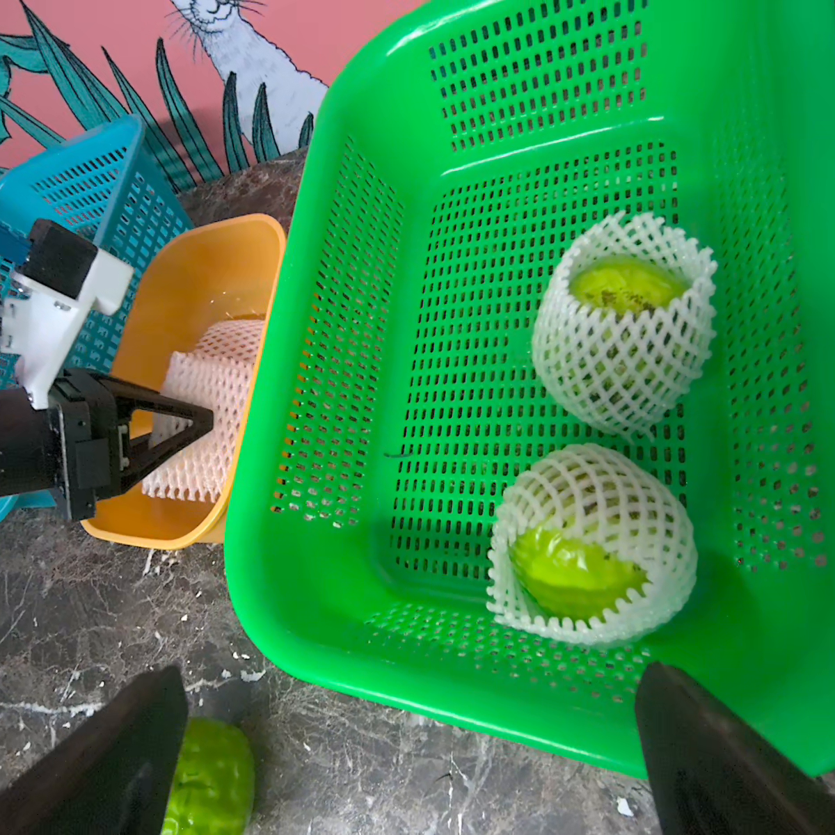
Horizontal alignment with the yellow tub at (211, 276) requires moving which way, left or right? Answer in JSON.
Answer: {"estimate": "left"}
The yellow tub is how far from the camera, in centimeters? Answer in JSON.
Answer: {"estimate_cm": 43.2}
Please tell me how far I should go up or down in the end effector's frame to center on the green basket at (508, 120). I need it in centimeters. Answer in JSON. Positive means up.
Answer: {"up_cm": 12.3}
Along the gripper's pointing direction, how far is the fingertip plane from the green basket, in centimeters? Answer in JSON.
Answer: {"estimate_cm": 33.0}
